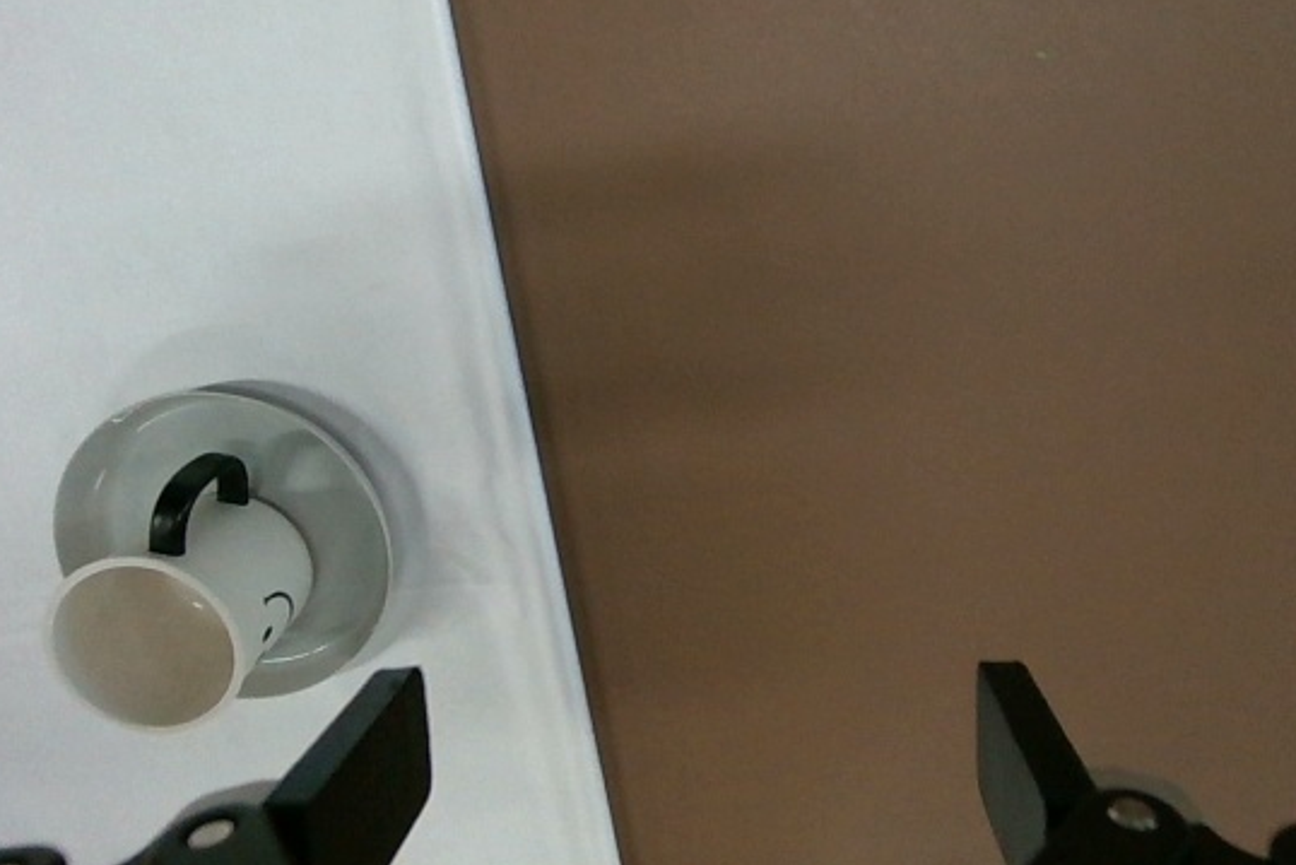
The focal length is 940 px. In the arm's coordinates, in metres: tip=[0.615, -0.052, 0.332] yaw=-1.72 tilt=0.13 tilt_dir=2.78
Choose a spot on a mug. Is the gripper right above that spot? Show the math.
Mug: at (145, 639)
Going straight down, the gripper lands at: (754, 305)
Gap right in the picture: about -0.299 m
Gap up in the picture: about -0.149 m
Picture right, in the arm's axes = (cos(yaw), sin(yaw)) = (cos(-1.72), sin(-1.72)) = (-0.149, -0.989)
Picture up, in the arm's axes = (-sin(yaw), cos(yaw)) = (0.989, -0.149)
Move = gap right * picture right + gap up * picture up = -0.299 * (-0.149, -0.989) + (-0.149) * (0.989, -0.149) = (-0.103, 0.318) m
Target = tip + move = (0.615, -0.052) + (-0.103, 0.318) = (0.512, 0.266) m
Distance to move = sqrt((-0.103)^2 + 0.318^2) = 0.334 m
Lined up (within 0.02 m)? 0.334 >= 0.02, so no
